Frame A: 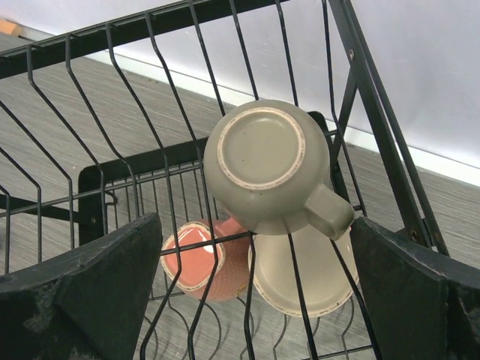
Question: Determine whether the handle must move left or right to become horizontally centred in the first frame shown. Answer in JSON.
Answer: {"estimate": "left"}

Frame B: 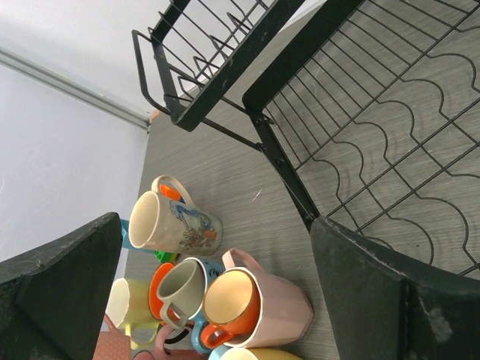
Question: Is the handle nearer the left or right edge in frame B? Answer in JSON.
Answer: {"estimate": "left"}

